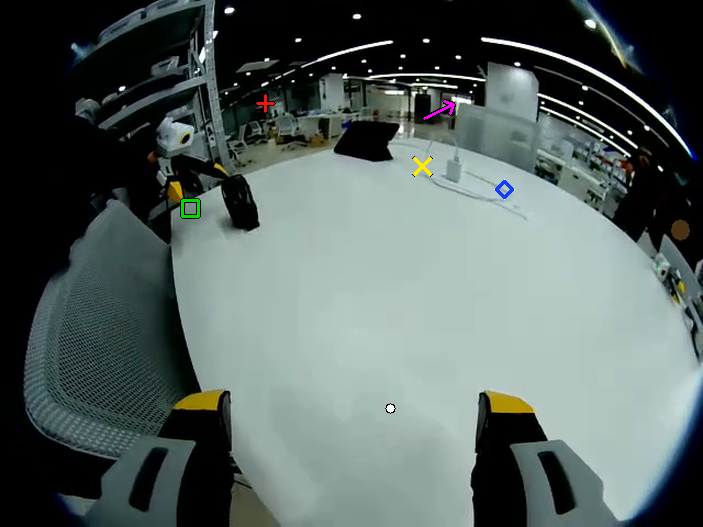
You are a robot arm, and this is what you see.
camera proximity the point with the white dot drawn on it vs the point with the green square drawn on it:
the point with the white dot drawn on it
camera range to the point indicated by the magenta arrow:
4.046 m
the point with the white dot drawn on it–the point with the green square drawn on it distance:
0.638 m
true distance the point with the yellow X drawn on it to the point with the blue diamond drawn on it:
0.239 m
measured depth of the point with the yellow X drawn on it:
0.578 m
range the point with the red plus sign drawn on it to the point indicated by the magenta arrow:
4.395 m
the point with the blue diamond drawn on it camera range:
0.487 m
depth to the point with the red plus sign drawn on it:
3.858 m
